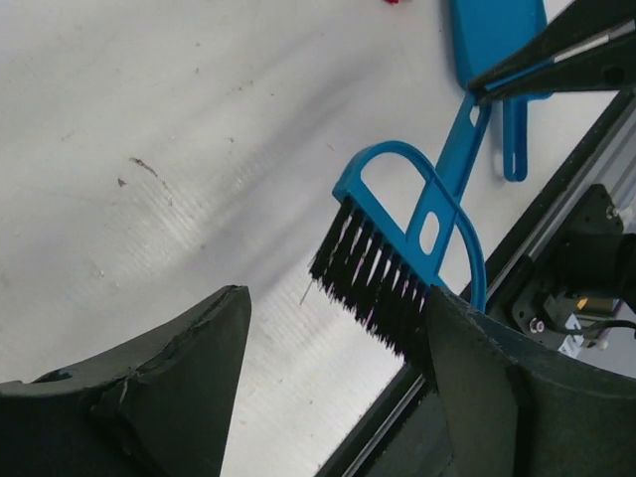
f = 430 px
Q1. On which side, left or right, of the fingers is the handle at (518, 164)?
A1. To line up with the handle at (518, 164), the gripper must shift right.

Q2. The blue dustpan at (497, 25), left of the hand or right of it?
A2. From the hand's current position, the blue dustpan at (497, 25) is to the right.

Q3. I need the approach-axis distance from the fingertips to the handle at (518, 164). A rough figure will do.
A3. The forward distance from the fingertips along the tool axis to the handle at (518, 164) is 22 centimeters.

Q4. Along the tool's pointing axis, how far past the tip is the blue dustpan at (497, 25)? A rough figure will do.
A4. The fingertips would draw level with the blue dustpan at (497, 25) after a forward move of 33 centimeters.

